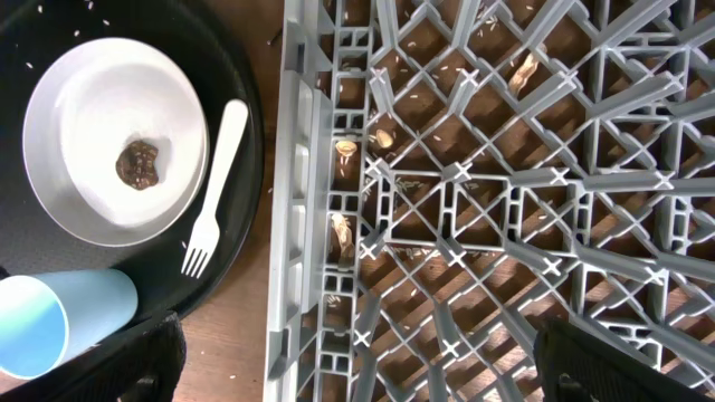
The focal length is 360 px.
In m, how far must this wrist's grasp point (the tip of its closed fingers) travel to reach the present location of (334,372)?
0.232

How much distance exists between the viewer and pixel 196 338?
0.340 meters

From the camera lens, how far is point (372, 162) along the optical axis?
29.5 centimetres

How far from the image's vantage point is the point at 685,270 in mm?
240

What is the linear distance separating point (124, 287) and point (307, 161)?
0.224m

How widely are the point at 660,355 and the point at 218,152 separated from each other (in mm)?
382

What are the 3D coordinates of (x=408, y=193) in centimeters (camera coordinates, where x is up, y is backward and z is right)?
(0.6, -29.6, 4.4)

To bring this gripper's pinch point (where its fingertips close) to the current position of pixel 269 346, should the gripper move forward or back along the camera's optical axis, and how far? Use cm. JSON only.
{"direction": "forward", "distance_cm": 12.9}

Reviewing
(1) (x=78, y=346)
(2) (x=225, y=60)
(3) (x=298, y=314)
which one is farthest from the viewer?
(2) (x=225, y=60)

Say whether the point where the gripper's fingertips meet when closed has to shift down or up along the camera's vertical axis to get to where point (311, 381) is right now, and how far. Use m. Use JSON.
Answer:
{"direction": "down", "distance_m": 0.118}

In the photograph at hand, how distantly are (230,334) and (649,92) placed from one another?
0.364 m

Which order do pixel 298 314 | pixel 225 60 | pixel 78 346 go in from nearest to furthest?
1. pixel 298 314
2. pixel 78 346
3. pixel 225 60

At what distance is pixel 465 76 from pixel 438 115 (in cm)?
8.8

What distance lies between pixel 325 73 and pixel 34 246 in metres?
0.340

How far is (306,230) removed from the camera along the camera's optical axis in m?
0.261

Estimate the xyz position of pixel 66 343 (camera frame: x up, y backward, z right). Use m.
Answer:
(-0.104, -0.261, -0.209)

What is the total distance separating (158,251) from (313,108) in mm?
208

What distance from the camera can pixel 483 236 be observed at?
0.289 meters

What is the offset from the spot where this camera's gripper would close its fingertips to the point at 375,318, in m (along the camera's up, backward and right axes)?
(-0.044, -0.148, 0.014)

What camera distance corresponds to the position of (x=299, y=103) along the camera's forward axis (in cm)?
22.9

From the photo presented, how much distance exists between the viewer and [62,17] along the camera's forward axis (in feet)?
1.151

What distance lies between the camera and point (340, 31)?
297mm

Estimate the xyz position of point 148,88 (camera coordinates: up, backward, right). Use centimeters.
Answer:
(10.4, -33.5, -19.2)

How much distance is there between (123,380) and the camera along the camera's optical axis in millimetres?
71

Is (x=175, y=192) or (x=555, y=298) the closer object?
(x=555, y=298)

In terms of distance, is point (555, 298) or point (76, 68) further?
point (76, 68)
